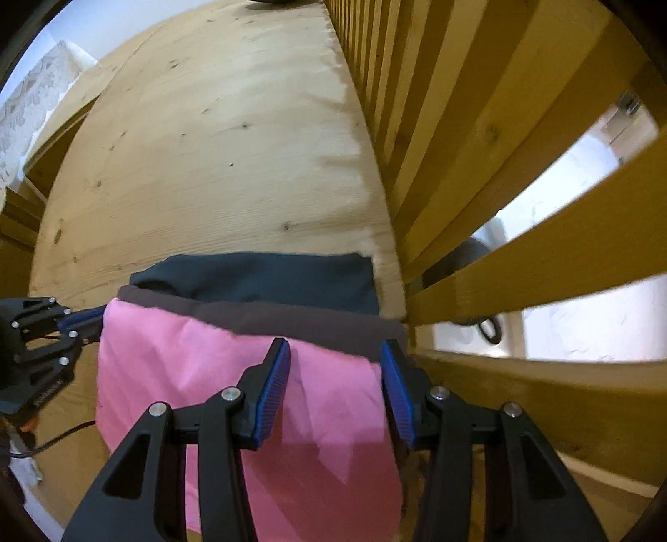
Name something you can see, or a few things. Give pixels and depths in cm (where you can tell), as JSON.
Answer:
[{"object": "teal garment", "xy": [267, 279], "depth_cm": 17.2}, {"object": "clothes", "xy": [333, 396], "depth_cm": 10.7}, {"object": "pink garment", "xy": [234, 375]}]

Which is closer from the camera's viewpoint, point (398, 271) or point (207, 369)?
point (207, 369)

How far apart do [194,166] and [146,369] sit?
0.760 ft

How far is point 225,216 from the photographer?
228 mm

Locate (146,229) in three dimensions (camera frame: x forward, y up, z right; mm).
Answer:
(230, 57, -209)

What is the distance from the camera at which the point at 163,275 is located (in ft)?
0.552

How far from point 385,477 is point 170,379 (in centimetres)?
11.7

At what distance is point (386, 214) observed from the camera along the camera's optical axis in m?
0.223

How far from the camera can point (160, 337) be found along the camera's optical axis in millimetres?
118

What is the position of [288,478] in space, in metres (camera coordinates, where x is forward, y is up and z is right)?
(0.092, -0.092, -0.020)

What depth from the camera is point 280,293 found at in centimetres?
16.9

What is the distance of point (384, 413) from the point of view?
0.103 m

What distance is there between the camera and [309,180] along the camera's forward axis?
0.233 m

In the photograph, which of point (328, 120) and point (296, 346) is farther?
point (328, 120)

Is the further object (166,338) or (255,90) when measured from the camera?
(255,90)

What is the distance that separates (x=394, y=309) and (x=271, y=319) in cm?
11.1

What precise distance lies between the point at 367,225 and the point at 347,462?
183 mm

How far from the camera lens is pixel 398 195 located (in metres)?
0.198
